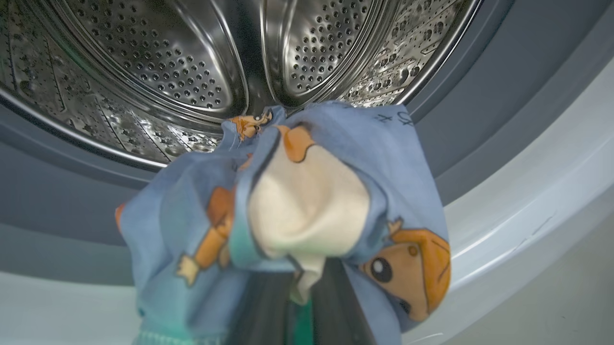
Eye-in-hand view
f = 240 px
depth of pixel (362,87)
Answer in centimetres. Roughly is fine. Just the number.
38
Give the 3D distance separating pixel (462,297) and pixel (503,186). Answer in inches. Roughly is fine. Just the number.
4
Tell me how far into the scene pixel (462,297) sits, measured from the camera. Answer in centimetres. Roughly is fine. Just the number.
19
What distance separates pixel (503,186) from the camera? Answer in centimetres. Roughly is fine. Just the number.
14
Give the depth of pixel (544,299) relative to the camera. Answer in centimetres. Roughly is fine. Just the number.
44
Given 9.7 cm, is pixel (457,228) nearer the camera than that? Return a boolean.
False
